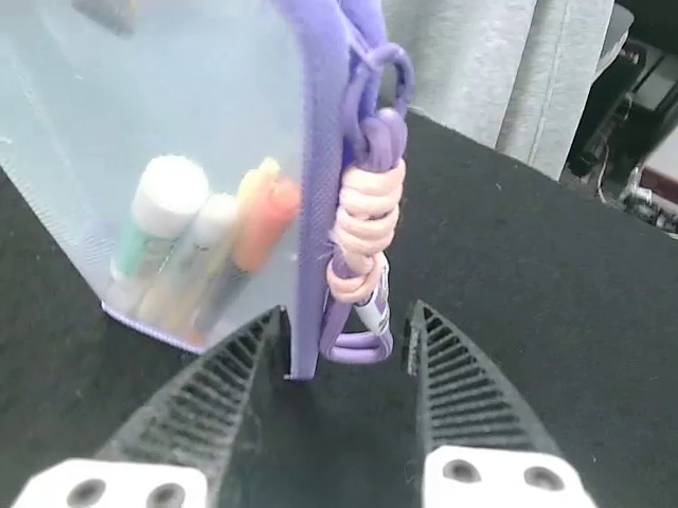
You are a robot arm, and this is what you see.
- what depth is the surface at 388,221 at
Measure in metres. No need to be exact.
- 0.11m
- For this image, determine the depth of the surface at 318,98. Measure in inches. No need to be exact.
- 4in
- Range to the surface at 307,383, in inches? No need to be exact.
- 10in
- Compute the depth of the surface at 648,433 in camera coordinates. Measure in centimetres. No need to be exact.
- 25cm
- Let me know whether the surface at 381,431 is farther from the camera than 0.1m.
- Yes
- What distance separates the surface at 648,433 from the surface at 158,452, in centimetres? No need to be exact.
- 27cm
